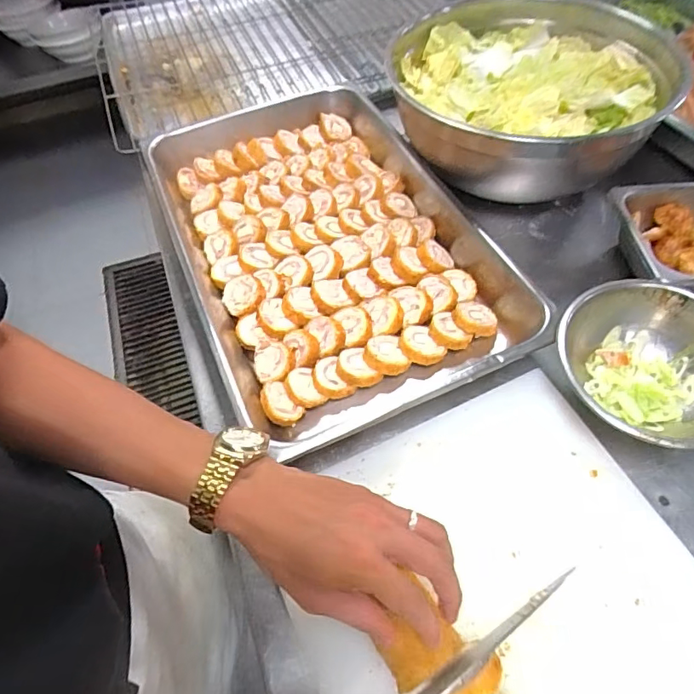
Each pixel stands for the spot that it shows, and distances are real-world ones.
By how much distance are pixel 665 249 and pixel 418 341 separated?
33.1 cm

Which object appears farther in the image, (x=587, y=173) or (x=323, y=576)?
(x=587, y=173)

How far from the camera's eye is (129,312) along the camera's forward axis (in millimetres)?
1931

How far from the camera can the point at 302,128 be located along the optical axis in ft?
2.596

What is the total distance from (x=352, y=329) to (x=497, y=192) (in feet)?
0.905

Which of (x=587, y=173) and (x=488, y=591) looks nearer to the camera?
(x=488, y=591)

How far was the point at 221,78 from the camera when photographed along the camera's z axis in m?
0.888

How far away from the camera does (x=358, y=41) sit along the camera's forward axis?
2.984 feet

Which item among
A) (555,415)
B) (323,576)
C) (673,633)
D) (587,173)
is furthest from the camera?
(587,173)

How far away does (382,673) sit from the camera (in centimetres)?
37.7

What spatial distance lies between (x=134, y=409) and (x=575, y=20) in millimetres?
789

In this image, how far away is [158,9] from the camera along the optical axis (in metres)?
1.072

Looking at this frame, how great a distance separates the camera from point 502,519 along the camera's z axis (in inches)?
17.14

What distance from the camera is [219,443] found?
349 mm

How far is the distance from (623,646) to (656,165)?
23.10 inches

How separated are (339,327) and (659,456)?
13.20 inches

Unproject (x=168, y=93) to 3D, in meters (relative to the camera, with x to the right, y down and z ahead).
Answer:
(-0.308, -0.438, 0.877)

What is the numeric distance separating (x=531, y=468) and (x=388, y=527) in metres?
0.198

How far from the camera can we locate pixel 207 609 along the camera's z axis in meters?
0.474

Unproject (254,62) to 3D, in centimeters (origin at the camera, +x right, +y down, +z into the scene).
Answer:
(-16.6, -51.1, 90.7)

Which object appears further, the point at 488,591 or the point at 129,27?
the point at 129,27

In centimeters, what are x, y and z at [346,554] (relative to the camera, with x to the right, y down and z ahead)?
(0.0, 12.3, 30.2)

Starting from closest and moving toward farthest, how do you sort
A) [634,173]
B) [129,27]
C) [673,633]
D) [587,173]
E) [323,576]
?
1. [323,576]
2. [673,633]
3. [587,173]
4. [634,173]
5. [129,27]
